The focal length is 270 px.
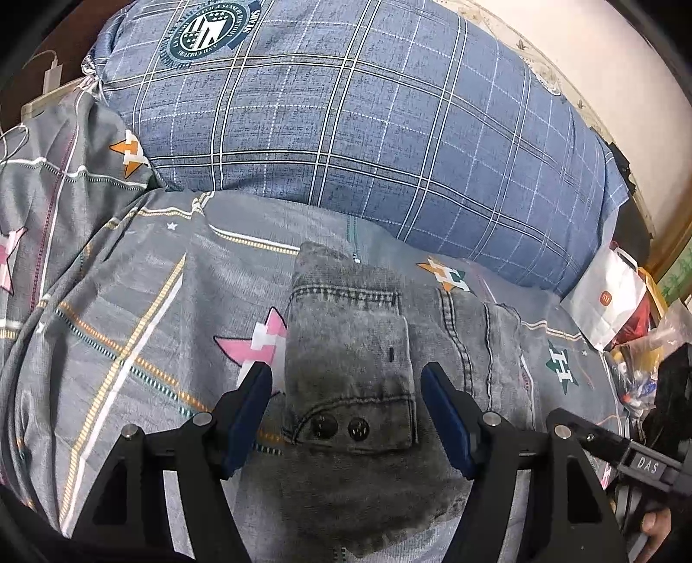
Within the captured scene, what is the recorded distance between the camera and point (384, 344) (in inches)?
6.68

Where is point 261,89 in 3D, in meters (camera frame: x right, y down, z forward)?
(-0.113, -0.282, 0.268)

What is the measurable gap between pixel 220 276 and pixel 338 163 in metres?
0.233

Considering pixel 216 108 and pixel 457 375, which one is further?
pixel 216 108

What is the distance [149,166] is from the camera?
29.1 cm

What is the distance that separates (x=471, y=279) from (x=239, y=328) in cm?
34.7

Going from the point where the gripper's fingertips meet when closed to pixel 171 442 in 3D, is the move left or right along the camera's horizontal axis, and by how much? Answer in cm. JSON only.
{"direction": "left", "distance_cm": 5.4}

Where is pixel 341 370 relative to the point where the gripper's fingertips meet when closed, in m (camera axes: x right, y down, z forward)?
(-0.002, 0.007, 0.021)

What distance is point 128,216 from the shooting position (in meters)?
0.248

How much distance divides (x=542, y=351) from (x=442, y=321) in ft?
0.849

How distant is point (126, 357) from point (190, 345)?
6.9 cm

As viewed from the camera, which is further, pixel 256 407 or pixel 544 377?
pixel 544 377

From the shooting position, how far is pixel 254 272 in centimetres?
25.2

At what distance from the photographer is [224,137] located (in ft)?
0.977

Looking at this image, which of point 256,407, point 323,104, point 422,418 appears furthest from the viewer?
point 323,104

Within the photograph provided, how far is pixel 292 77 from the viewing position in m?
0.264

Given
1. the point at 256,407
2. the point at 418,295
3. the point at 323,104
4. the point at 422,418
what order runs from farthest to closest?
1. the point at 323,104
2. the point at 418,295
3. the point at 422,418
4. the point at 256,407

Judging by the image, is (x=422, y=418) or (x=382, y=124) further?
(x=382, y=124)

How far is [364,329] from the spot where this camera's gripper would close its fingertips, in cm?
4.7

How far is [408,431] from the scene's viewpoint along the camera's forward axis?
0.136m

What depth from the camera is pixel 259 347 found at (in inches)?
7.99

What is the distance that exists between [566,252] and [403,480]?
0.621 m

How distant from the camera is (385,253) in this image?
1.139ft

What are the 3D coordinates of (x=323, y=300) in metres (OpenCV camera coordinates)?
(-0.014, 0.002, 0.181)

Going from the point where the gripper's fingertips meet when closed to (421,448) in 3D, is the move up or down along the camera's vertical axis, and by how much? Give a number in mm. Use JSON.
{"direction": "down", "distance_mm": 52}

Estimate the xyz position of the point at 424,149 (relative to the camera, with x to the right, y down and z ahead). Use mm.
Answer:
(118, -222, 341)
